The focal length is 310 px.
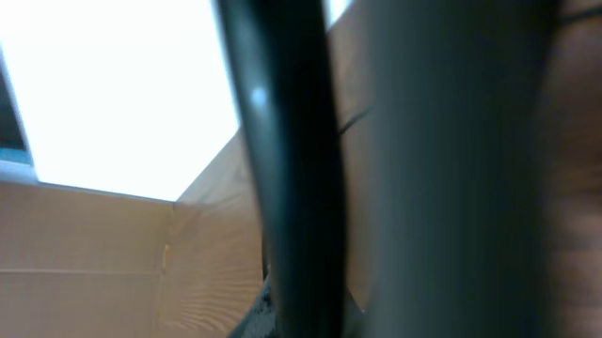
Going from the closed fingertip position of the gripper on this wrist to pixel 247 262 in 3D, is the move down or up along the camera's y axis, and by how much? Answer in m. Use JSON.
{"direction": "down", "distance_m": 0.103}

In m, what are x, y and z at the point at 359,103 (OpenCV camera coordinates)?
(0.061, -0.063, 0.300)

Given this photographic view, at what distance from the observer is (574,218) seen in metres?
0.147

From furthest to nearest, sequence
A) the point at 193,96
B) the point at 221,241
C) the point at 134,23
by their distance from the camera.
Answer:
the point at 221,241
the point at 193,96
the point at 134,23

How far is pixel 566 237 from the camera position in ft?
0.487

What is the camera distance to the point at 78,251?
2.627ft

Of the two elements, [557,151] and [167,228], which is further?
[167,228]

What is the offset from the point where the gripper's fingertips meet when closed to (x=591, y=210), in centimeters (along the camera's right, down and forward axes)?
(13.9, -1.4, 4.8)

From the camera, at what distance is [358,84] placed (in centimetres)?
30.7

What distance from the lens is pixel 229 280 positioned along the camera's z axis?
48.4cm

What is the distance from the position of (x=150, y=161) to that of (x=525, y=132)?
0.727 metres

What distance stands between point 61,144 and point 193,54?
43.2 cm

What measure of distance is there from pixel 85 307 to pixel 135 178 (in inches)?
13.65

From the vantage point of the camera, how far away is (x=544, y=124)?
0.167 meters

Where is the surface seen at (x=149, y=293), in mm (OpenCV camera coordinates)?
(-421, 357, 857)

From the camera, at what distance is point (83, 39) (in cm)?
39.5

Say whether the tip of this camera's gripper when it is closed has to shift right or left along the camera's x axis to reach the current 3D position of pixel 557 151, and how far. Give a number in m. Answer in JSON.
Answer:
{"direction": "right", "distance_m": 0.136}

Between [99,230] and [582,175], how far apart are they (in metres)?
0.996

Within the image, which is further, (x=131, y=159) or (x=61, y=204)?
(x=61, y=204)

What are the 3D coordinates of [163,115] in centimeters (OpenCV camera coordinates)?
(-24.4, -9.5, 55.0)

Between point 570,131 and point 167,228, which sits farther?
point 167,228

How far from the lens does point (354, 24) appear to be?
1.097 feet

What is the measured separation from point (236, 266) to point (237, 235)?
48 mm

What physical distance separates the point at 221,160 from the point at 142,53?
10.93 inches

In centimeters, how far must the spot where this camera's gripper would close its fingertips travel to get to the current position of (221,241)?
48.4

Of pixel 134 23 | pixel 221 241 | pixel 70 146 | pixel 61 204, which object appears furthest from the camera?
pixel 61 204

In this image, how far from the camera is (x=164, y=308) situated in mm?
802
